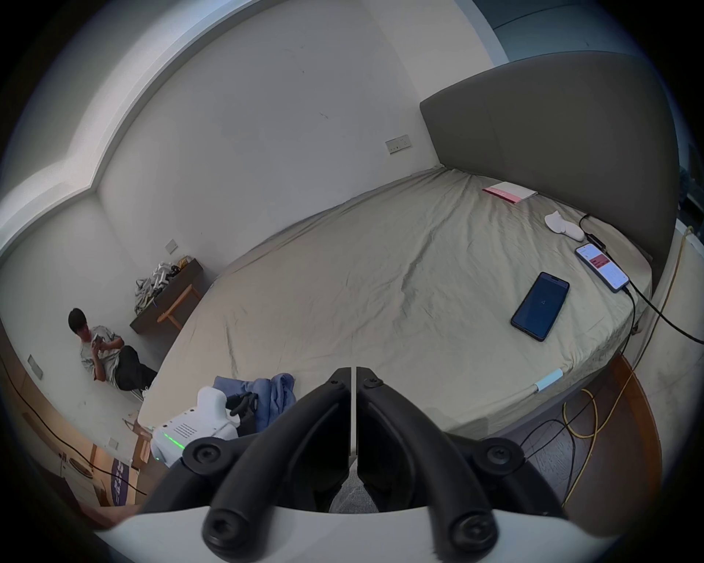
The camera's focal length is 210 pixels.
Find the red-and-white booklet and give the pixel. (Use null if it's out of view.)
column 509, row 191

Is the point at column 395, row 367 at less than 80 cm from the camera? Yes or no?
Yes

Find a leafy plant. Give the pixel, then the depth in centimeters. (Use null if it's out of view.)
null

